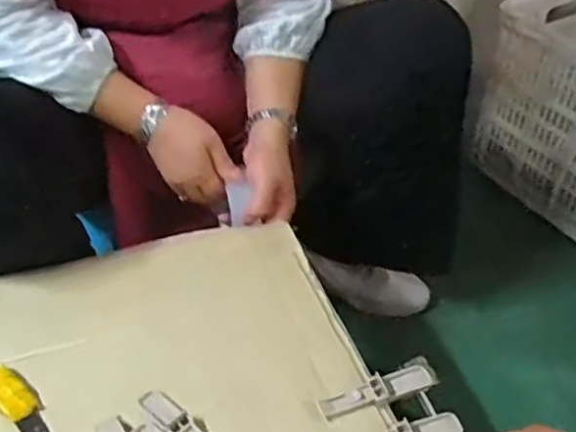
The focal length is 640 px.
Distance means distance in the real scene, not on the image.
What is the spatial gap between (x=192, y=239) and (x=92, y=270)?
0.107 m

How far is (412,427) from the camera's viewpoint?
505 millimetres

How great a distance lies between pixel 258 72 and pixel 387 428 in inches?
17.49

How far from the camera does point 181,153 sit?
2.352 ft

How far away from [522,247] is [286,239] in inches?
17.88

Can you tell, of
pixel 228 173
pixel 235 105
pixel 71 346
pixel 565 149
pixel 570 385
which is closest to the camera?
pixel 71 346

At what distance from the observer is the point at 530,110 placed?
3.621ft

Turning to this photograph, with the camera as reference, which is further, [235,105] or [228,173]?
[235,105]

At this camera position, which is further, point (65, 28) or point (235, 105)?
point (235, 105)

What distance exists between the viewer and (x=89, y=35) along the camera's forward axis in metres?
0.709

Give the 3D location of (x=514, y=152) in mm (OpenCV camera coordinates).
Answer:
(399, -112, 1154)

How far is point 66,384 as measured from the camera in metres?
0.533

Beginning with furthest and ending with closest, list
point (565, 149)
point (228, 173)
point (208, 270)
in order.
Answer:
point (565, 149) → point (228, 173) → point (208, 270)

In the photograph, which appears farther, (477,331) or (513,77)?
(513,77)

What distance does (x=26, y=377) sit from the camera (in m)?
0.532

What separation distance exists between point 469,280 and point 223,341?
1.615 ft

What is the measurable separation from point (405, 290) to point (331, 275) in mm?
110

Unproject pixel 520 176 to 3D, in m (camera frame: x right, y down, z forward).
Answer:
(0.410, -0.069, 1.153)

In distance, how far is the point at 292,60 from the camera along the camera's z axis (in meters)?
0.759

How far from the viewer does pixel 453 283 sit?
3.128 feet

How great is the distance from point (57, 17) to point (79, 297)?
0.308m

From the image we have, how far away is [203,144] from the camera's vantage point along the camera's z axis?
2.355ft

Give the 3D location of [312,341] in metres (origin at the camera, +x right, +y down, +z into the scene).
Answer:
(0.022, 0.114, 0.581)
